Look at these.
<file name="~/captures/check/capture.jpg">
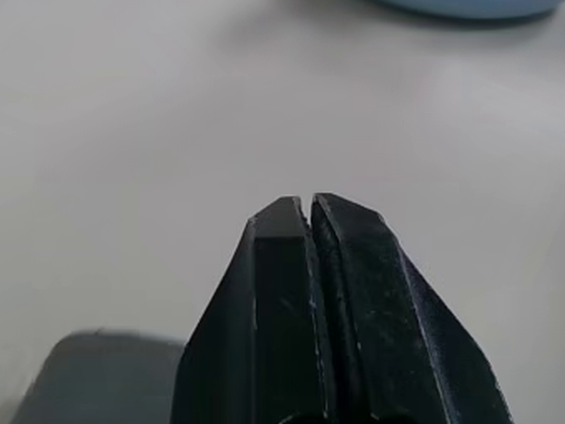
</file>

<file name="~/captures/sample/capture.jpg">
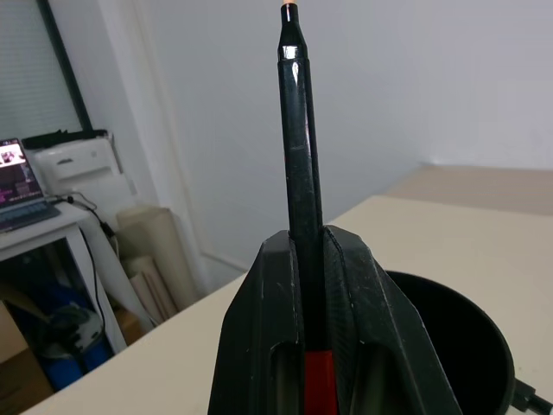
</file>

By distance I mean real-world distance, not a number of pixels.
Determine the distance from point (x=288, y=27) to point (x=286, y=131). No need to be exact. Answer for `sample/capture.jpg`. 3 cm.
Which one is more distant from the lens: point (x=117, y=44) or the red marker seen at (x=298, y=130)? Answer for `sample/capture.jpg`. Point (x=117, y=44).
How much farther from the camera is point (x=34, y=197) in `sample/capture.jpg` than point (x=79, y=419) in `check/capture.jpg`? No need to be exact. 90 cm.
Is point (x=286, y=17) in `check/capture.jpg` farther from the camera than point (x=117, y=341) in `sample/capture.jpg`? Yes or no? No.
